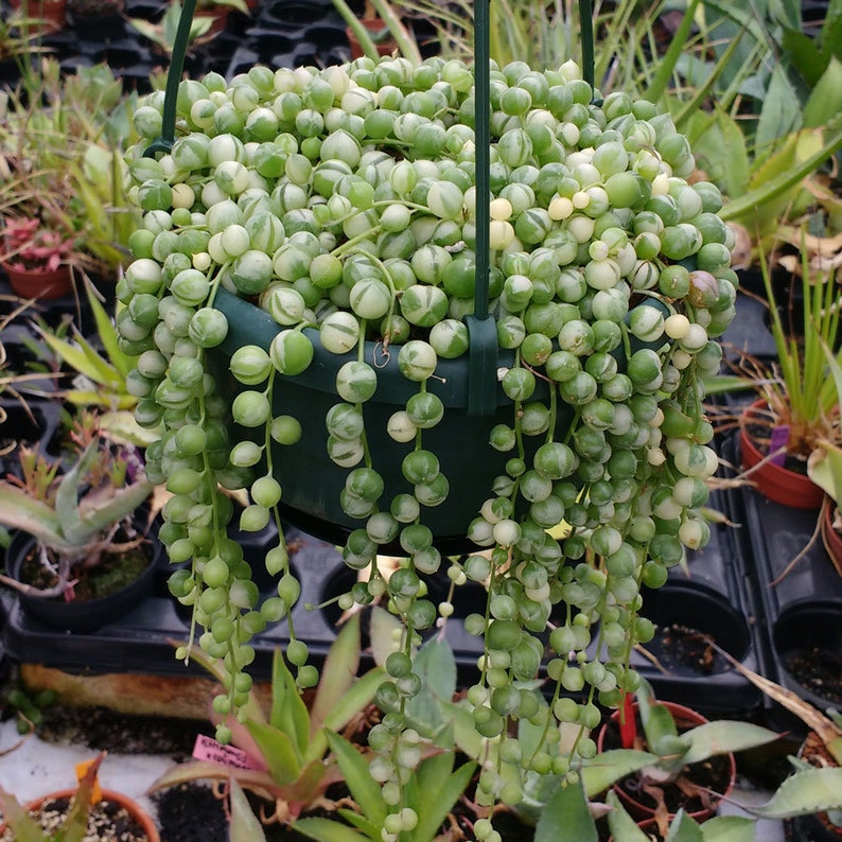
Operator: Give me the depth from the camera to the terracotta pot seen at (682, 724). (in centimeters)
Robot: 86.4 cm.
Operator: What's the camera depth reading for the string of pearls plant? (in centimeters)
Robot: 51.6 cm.
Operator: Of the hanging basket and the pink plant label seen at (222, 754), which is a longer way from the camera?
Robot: The pink plant label.
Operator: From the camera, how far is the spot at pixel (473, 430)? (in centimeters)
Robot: 52.9 cm.
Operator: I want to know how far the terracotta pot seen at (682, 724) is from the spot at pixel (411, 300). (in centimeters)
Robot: 46.1 cm.
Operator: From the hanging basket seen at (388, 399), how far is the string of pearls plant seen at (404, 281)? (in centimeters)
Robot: 4.5 cm.
